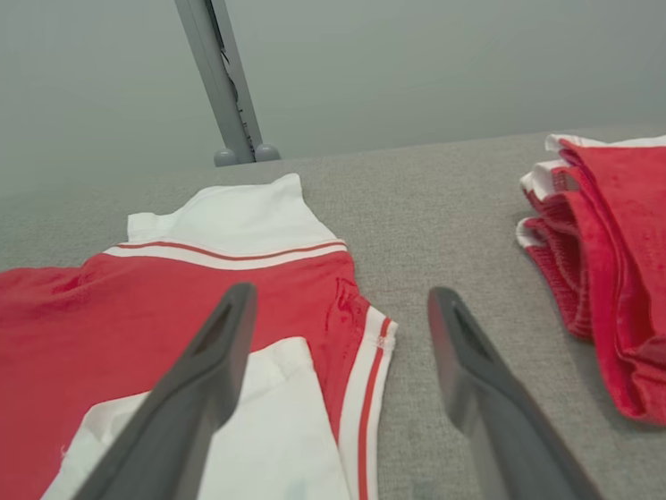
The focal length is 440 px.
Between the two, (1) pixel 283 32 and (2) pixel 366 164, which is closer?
(2) pixel 366 164

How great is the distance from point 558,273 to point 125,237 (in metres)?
0.30

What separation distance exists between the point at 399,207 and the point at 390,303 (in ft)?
0.32

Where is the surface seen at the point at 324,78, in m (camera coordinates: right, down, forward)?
(-0.013, -0.246, 0.648)

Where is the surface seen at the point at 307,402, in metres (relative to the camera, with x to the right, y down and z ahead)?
(-0.011, 0.065, 0.184)

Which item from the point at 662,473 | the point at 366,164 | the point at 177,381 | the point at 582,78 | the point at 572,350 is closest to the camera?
the point at 177,381

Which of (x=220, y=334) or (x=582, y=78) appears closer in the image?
(x=220, y=334)

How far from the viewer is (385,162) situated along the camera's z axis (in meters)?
0.38

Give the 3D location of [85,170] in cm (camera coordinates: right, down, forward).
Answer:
(-42.8, -13.6, 77.5)

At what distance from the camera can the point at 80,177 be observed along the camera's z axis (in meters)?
0.78

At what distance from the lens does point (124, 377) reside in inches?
8.67

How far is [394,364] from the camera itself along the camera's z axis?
0.20m

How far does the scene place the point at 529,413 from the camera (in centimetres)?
7.2

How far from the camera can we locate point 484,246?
0.26 metres

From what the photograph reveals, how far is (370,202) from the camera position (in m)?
0.32

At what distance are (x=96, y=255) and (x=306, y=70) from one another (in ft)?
1.47

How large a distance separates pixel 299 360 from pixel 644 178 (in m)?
0.19

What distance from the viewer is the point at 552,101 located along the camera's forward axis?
631 millimetres

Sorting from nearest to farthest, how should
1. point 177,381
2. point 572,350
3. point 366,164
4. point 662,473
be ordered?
point 177,381, point 662,473, point 572,350, point 366,164

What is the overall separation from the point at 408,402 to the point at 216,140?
62.2cm

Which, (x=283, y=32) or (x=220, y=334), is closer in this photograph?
(x=220, y=334)

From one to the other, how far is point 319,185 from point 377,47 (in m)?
0.35

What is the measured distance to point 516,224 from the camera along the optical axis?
0.28m
